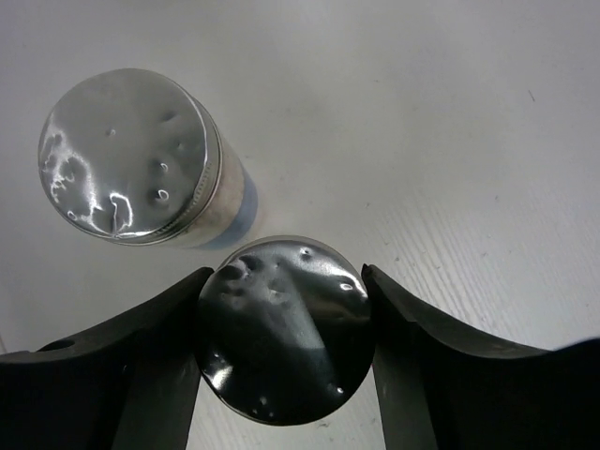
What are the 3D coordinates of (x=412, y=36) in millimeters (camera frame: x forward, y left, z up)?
(271, -81, 141)

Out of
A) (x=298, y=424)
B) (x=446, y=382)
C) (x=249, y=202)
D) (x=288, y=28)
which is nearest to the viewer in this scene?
(x=446, y=382)

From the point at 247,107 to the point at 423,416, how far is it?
239 millimetres

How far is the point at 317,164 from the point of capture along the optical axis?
10.40 inches

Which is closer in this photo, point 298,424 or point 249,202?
point 298,424

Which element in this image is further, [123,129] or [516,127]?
[516,127]

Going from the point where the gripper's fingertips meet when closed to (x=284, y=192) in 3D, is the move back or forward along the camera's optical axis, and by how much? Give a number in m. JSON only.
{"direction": "forward", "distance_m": 0.114}

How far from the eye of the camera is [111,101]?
120 millimetres

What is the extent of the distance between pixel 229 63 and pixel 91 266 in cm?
17.7

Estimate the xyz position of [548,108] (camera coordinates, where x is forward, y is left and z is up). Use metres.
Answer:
(0.265, -0.179, 0.086)

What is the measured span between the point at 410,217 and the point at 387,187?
0.086 ft

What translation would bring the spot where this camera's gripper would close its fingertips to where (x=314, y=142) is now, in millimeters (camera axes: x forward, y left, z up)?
(116, -14, 80)

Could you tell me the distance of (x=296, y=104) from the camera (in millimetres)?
268

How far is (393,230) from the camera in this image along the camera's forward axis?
0.259 metres

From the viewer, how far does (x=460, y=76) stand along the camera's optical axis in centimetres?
26.8

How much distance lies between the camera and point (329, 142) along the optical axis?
26.5 centimetres

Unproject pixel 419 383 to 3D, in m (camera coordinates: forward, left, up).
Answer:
(0.080, -0.025, -0.034)

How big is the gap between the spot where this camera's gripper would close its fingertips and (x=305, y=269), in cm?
3.9

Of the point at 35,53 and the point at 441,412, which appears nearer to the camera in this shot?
the point at 441,412

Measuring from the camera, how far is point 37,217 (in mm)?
264

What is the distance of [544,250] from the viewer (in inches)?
10.10

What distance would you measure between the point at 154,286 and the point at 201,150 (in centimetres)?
16.6

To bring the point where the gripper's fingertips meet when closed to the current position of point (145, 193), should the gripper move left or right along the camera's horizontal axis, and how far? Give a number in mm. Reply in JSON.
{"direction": "left", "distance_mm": 45}

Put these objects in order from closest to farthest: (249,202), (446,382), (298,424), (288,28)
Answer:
(446,382)
(298,424)
(249,202)
(288,28)

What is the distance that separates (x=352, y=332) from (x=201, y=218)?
0.072 m

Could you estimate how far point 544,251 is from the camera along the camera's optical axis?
256 millimetres

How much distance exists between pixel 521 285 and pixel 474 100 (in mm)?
135
